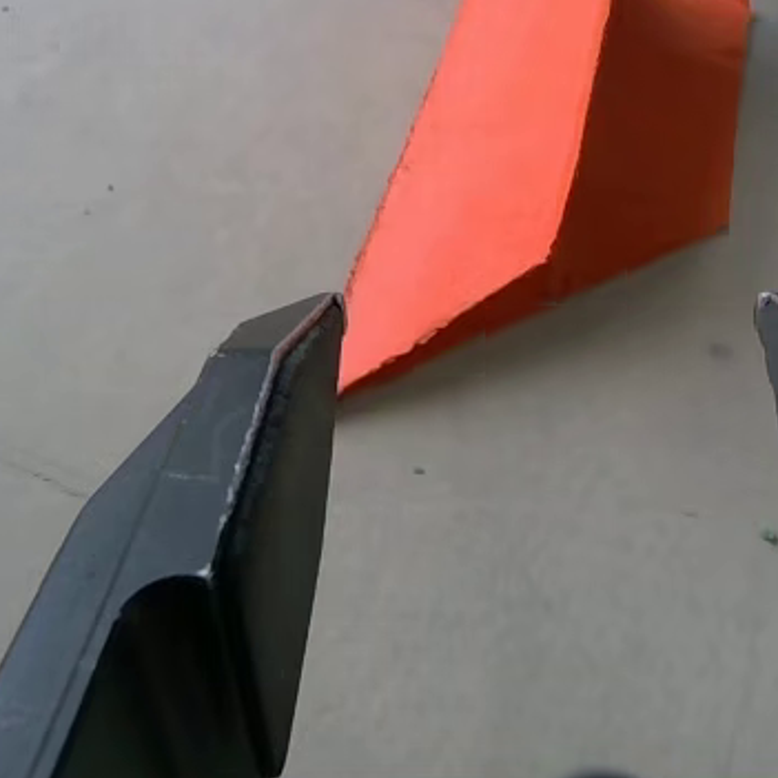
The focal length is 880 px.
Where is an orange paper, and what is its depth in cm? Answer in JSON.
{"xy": [566, 158], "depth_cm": 17.1}
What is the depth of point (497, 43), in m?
0.200
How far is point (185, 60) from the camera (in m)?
0.193
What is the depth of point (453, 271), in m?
0.164
